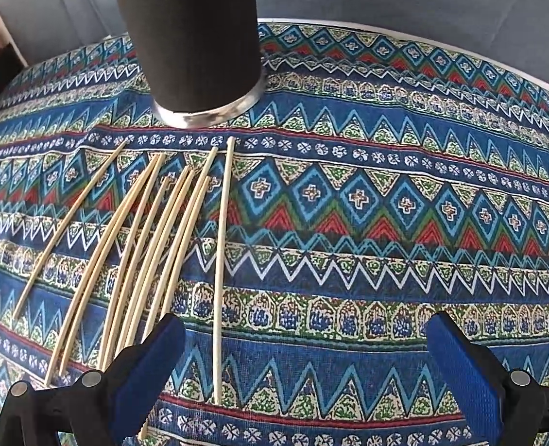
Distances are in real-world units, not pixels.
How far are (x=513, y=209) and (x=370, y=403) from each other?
0.20 m

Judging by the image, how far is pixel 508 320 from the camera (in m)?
0.17

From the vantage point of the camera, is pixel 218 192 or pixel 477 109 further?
pixel 477 109

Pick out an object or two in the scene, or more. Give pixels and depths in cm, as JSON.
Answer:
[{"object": "patterned cloth", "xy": [400, 220], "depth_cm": 20.5}]

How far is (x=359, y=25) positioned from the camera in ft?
1.01

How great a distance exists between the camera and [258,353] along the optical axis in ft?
0.56

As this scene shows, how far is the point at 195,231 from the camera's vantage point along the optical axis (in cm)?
20.9

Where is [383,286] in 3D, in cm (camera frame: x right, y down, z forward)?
(7.1, 4.1, 18.3)

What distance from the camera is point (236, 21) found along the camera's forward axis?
0.18m

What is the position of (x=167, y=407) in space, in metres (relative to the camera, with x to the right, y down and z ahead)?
(-0.072, 0.117, 0.158)

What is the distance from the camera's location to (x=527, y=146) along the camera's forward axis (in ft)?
0.77

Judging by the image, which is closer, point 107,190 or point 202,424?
point 202,424

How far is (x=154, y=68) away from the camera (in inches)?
8.08

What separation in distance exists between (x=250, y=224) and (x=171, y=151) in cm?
10.0

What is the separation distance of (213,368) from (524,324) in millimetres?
234

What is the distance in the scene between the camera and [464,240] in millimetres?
196

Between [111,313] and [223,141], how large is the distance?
0.16 meters

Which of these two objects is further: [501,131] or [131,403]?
[501,131]
